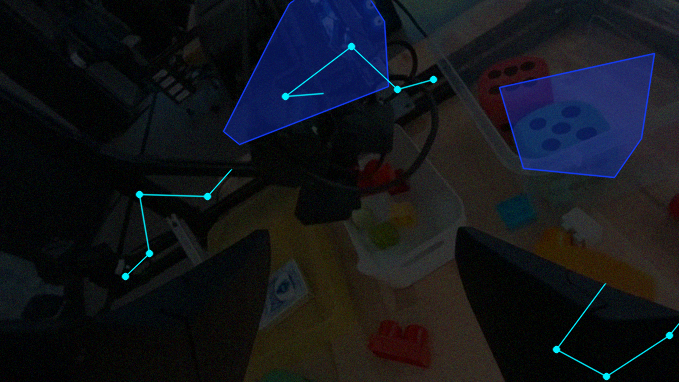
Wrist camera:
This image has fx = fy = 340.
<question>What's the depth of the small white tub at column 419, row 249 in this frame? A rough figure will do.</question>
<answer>about 38 cm</answer>
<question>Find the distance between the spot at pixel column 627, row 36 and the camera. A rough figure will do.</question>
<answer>about 46 cm</answer>
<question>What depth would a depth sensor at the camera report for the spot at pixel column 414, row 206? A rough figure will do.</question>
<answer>about 47 cm</answer>
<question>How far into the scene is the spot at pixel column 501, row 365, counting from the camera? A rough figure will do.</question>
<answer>about 8 cm</answer>
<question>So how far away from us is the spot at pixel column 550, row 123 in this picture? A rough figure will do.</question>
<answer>about 37 cm</answer>
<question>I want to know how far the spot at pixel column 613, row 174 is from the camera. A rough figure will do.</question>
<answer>about 33 cm</answer>
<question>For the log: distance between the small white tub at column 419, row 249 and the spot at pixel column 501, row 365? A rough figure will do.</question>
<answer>about 30 cm</answer>
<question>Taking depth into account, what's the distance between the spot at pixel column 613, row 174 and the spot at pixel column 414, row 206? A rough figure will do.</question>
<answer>about 22 cm</answer>
